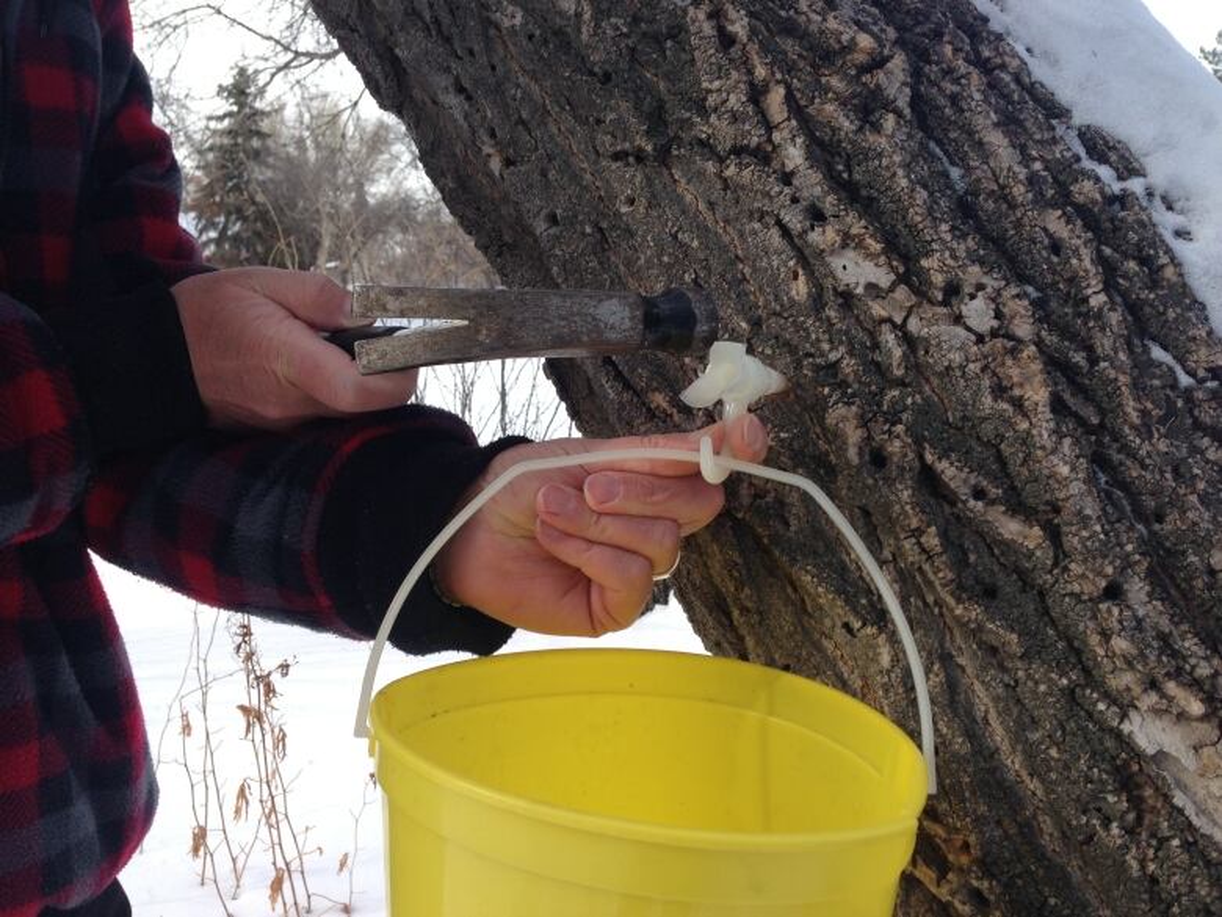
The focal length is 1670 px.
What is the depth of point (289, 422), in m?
0.724
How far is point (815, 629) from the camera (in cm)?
72.5
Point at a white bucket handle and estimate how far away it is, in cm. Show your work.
Location: (715, 474)
Opposite edges: (433, 540), (893, 591)
Size in pixels = sqrt((893 - 433)^2 + (591 - 540)^2) = 463 px
Real size ≈ 17.0 cm
Distance = focal length * real size / size in pixels = 1670 * 17.0 / 463 = 61.3 cm
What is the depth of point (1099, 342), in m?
0.685
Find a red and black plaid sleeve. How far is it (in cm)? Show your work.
Location: (303, 522)
Opposite edges: (86, 513), (437, 529)
Size in pixels = sqrt((437 - 86)^2 + (529 - 513)^2) = 351 px
Real size ≈ 15.0 cm
Distance = focal length * real size / size in pixels = 1670 * 15.0 / 351 = 71.4 cm
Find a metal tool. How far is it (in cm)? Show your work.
Location: (522, 323)
Opposite edges: (328, 336), (716, 320)
Size in pixels = sqrt((716 - 328)^2 + (336 - 320)^2) = 388 px
Real size ≈ 14.2 cm
Distance = focal length * real size / size in pixels = 1670 * 14.2 / 388 = 61.1 cm
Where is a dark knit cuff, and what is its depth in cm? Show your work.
Location: (398, 535)
Opposite edges: (394, 434), (412, 652)
Size in pixels = sqrt((412 - 394)^2 + (652 - 434)^2) = 219 px
Real size ≈ 9.0 cm
Distance = focal length * real size / size in pixels = 1670 * 9.0 / 219 = 68.6 cm
